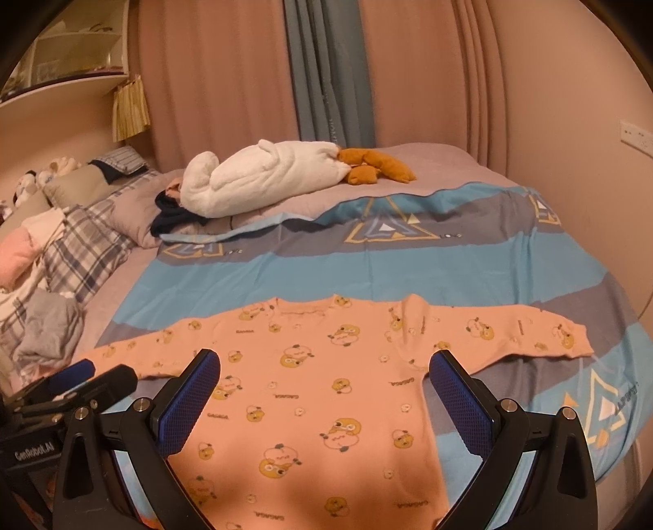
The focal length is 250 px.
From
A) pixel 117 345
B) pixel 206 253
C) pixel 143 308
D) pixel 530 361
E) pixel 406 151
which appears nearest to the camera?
pixel 530 361

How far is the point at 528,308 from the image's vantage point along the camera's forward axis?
328 millimetres

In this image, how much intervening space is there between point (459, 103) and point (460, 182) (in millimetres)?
807

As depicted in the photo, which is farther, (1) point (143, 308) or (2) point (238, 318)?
(1) point (143, 308)

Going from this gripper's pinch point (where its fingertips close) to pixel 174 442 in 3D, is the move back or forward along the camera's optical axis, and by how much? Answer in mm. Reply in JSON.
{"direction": "back", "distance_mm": 67}

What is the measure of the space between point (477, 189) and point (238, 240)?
726 millimetres

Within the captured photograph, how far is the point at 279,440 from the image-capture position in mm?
252

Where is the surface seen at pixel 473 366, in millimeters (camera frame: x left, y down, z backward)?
(-203, 119, -290)

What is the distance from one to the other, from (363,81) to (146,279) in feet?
4.51

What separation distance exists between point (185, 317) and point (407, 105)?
142.3cm

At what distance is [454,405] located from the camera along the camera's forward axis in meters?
0.08

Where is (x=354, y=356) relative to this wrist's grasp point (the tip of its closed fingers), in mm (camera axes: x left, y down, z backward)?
(-39, 72, -217)

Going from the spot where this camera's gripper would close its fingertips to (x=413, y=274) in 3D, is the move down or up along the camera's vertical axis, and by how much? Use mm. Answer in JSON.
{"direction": "up", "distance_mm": 47}

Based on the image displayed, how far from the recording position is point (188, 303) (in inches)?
19.61

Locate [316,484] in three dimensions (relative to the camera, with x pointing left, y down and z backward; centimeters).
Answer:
(1.0, 21.8, -20.5)

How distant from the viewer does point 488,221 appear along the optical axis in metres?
0.57

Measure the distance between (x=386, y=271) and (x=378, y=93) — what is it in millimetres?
1159

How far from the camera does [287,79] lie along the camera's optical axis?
102.9 centimetres

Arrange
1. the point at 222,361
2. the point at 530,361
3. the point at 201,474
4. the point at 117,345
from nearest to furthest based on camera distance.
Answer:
the point at 201,474 → the point at 530,361 → the point at 222,361 → the point at 117,345

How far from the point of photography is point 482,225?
1.881 ft

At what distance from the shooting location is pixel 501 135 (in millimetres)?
1070

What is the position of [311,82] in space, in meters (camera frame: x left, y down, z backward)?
(0.079, -1.054, -1.032)

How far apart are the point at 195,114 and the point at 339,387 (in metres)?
1.65

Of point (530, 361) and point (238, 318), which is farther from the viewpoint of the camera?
point (238, 318)

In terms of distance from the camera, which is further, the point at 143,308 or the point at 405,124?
the point at 405,124

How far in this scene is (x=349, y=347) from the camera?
36.1 cm

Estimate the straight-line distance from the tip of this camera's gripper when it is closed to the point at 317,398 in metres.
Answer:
0.20
